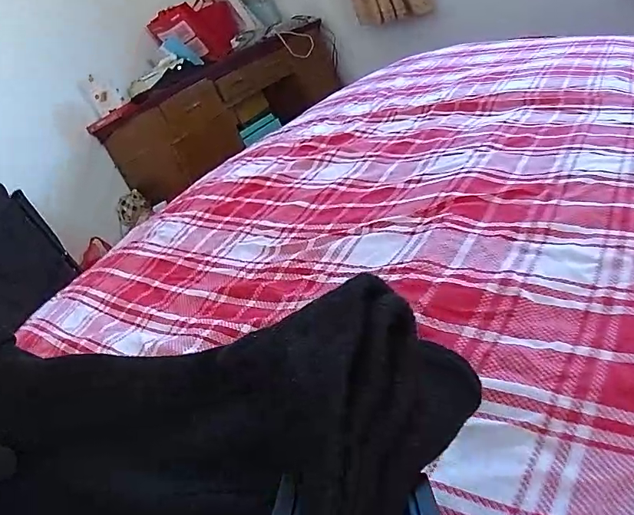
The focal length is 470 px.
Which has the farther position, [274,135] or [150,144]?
[150,144]

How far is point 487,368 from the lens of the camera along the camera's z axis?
0.24 metres

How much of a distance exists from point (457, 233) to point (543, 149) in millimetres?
187

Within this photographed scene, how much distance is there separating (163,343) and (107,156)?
6.803 ft

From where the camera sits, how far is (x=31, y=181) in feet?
6.20

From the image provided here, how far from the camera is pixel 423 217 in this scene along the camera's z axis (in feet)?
1.36

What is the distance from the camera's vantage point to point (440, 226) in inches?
15.34

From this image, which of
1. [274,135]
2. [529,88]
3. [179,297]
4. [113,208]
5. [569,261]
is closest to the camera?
[569,261]

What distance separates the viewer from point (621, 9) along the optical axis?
1.47m

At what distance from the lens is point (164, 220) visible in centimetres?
64.9

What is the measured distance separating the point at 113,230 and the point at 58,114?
662mm

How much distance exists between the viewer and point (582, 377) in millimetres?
212

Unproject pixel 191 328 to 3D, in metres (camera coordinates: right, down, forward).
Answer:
(-0.111, 0.060, 0.403)

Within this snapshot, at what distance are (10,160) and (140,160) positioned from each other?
635 mm

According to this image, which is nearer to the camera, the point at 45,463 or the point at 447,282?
the point at 45,463

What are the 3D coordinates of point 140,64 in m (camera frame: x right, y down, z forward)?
(-0.924, -1.065, 2.240)

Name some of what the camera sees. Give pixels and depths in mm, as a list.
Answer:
- pants (131,440): 171 mm
- wooden desk (208,118): 1927 mm

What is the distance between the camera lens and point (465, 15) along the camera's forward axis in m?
1.96
